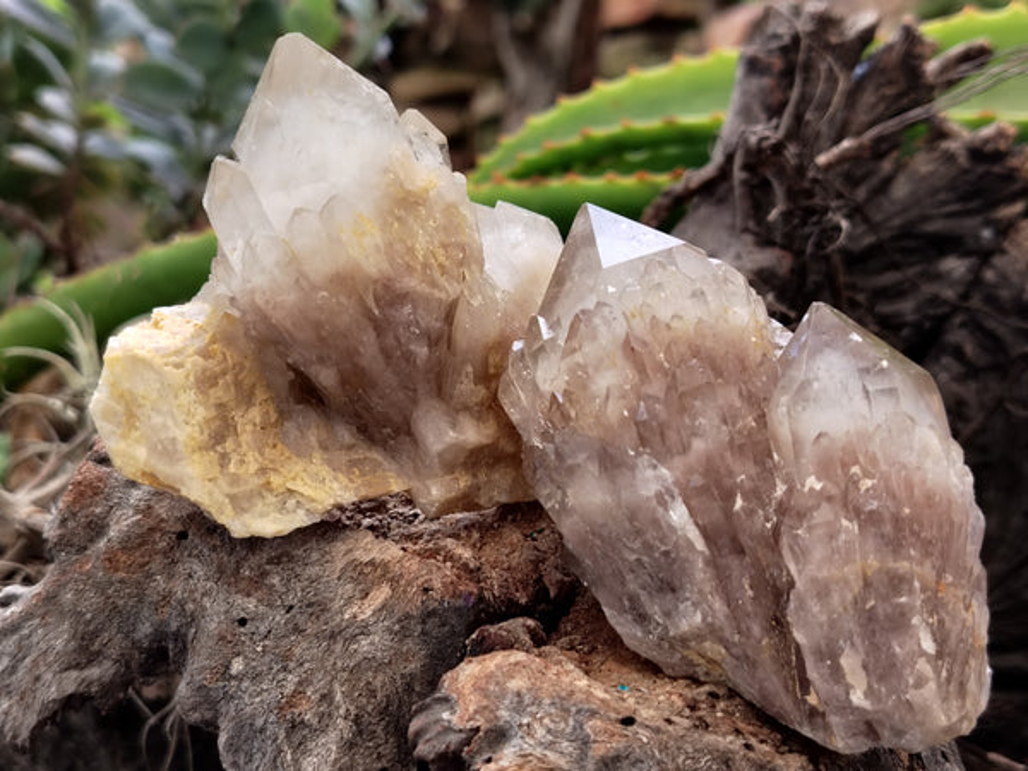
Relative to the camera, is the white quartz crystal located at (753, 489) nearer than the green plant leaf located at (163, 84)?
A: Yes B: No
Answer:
A
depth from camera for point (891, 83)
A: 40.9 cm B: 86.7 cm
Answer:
A
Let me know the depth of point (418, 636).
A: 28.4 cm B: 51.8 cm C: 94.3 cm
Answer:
A
